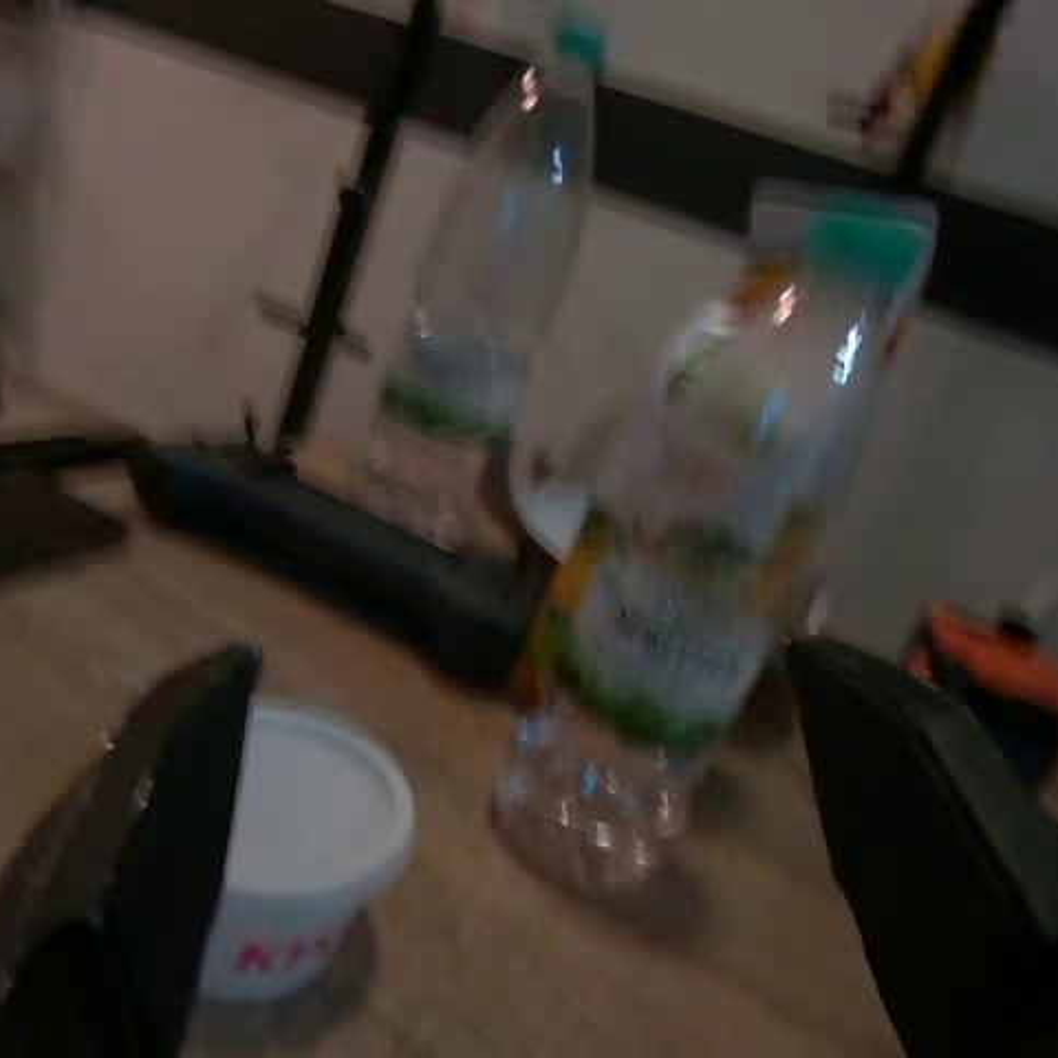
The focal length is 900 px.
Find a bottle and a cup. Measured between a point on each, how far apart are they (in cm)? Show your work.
Bottle: pixel (704, 596), depth: about 26.1 cm
Cup: pixel (294, 849), depth: about 20.4 cm
Difference in the image plane: about 12.1 cm
Depth difference = 26.1 - 20.4 = 5.7 cm
Straight-line distance = sqrt(difference in the image plane^2 + depth difference^2) = sqrt(12.1^2 + 5.7^2) = 13.4 cm
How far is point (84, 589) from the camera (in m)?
0.35
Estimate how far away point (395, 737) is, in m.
0.34
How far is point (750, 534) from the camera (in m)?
0.26
